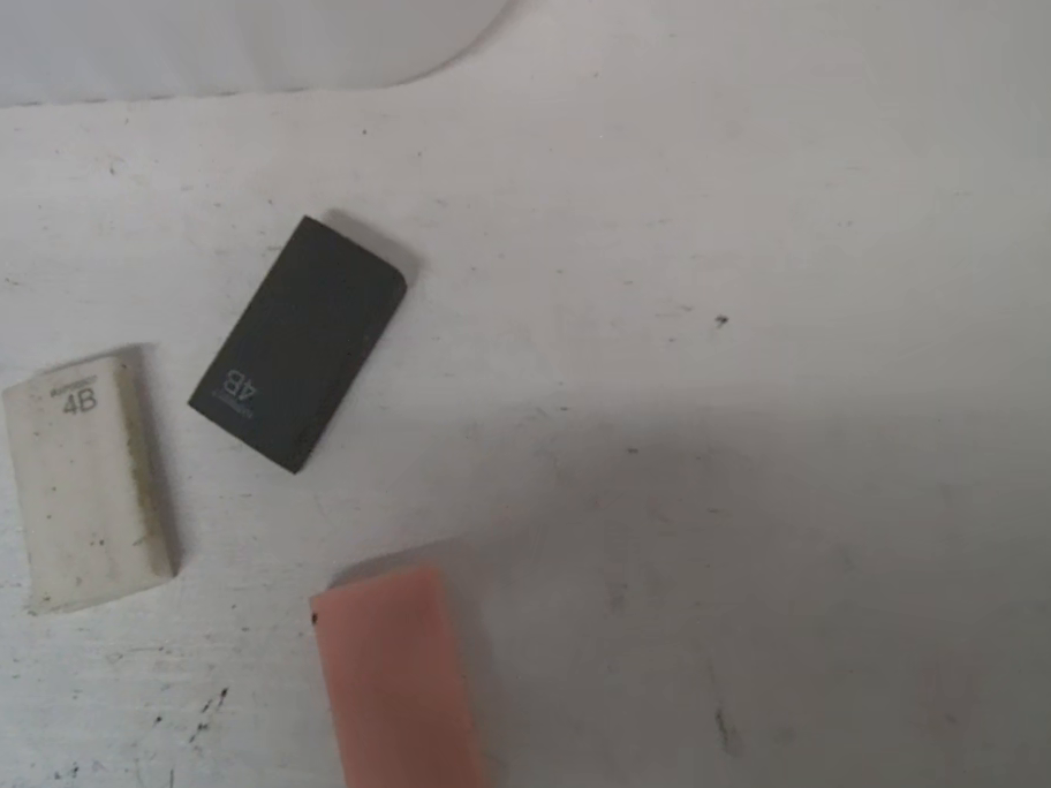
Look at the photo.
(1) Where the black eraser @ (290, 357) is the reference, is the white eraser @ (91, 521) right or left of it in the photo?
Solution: left
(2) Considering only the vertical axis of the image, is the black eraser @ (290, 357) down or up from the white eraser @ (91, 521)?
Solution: up
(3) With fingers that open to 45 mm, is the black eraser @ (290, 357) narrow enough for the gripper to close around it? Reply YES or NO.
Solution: YES
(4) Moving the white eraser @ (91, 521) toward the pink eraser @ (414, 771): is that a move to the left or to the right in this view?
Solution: right
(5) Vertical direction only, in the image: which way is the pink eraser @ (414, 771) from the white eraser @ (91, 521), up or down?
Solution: down
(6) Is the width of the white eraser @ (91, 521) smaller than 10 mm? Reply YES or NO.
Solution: NO
